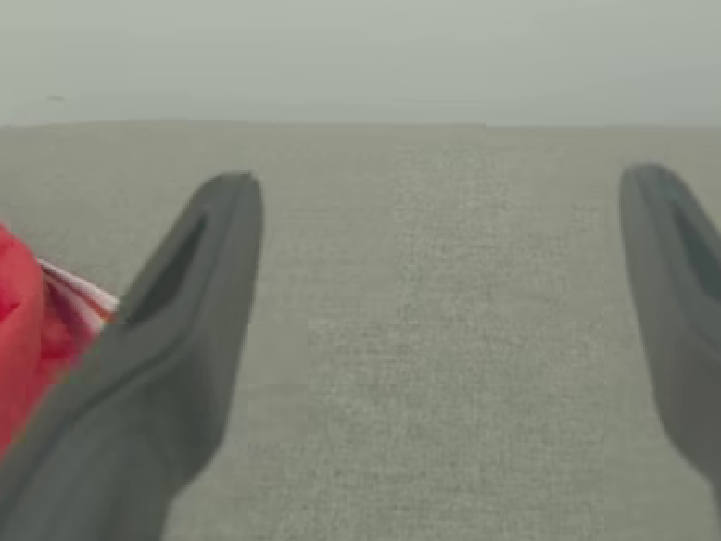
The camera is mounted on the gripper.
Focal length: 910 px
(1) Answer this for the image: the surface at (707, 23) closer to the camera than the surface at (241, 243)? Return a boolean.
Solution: false
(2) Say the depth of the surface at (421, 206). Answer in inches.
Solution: Around 16.2 in.
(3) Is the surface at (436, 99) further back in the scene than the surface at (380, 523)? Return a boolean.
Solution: true
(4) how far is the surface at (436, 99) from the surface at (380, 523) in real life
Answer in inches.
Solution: 18.0 in or so.
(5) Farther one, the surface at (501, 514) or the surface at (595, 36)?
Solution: It would be the surface at (595, 36).
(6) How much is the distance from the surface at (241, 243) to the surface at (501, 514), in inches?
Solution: 7.4 in or so.
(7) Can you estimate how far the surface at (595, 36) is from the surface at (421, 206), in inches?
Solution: Around 11.5 in, point to point.
